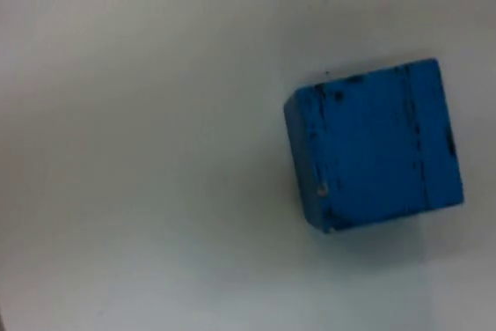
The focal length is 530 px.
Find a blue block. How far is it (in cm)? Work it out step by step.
Pixel: (373, 143)
Edges: (294, 162), (451, 131)
Size in the image = √((451 - 294)² + (162 - 131)²) = 160 px
Actual size ≈ 6.0 cm
Distance from the camera = focal length · actual size / size in the image = 530 · 6.0 / 160 = 19.9 cm
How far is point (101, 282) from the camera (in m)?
0.228
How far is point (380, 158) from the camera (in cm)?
18.7
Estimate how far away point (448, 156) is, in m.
0.188
